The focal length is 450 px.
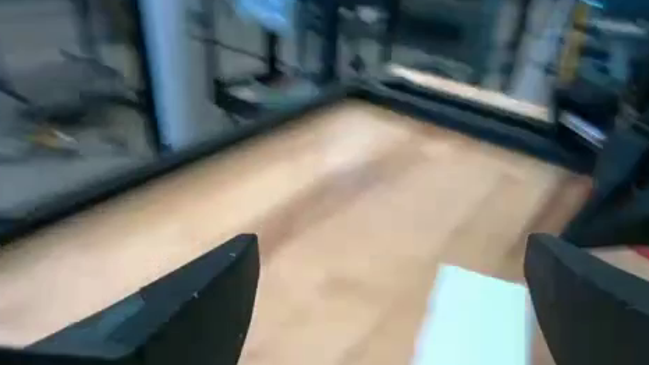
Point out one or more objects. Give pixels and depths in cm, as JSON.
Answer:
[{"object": "pale strip", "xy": [465, 347], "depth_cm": 22.8}]

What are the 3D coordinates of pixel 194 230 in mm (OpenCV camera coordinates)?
(-104, 39, 370)

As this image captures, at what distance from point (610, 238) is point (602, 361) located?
0.779 ft

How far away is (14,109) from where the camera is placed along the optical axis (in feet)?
8.001

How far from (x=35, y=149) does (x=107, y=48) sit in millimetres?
1352

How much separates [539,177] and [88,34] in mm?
3127

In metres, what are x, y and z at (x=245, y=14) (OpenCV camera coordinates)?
(-0.314, -0.674, 1.818)

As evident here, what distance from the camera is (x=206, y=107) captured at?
228.3 centimetres

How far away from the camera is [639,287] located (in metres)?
0.073

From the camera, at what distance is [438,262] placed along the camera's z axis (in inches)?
13.78

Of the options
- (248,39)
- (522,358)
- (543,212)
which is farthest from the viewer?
(248,39)

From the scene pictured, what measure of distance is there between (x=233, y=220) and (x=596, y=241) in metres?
0.270

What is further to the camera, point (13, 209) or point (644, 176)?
point (13, 209)

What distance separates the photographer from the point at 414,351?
0.912 feet

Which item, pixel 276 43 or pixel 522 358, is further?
pixel 276 43

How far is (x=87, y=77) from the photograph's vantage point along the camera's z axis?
2.701 meters

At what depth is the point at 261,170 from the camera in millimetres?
454

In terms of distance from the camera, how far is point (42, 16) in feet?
11.447
